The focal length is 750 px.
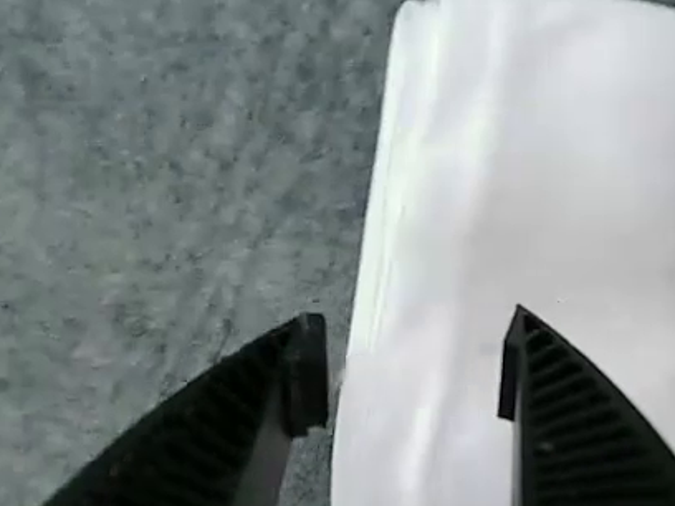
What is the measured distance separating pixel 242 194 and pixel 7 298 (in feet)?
0.192

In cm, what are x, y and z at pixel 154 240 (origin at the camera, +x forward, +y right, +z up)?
(16.9, -4.1, 0.3)

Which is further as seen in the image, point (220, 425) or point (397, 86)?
point (397, 86)

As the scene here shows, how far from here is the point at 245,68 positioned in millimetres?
160

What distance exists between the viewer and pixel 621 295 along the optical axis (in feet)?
0.557

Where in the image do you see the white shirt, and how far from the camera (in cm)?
[637,242], 16.7 cm

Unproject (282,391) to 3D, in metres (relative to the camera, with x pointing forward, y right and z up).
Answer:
(0.114, -0.008, -0.021)

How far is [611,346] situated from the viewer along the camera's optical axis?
0.564 ft

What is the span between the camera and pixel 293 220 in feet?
0.549

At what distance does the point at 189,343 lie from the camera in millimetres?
175

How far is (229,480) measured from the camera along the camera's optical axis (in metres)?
0.092

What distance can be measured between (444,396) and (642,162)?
68mm

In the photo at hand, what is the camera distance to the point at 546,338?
12.3cm

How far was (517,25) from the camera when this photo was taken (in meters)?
0.157

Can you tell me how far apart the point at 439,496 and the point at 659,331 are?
0.063m

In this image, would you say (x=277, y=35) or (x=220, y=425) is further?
(x=277, y=35)

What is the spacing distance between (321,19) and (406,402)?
0.087 metres
